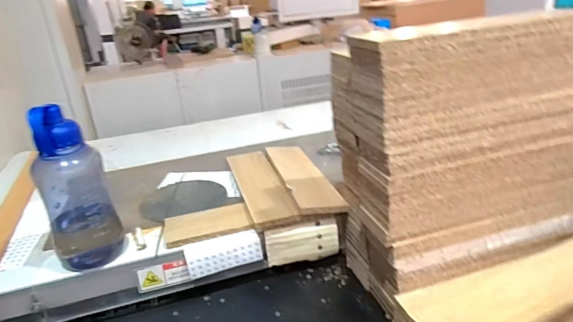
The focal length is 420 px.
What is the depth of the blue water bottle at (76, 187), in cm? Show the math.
Opposite edges: (47, 103), (98, 267)
Physical size ≈ 28.0 cm
Size in the image = √((98 - 47)² + (267 - 103)²) = 172 px
Distance = focal length · physical size / size in the image = 420 · 28.0 / 172 = 68.4 cm
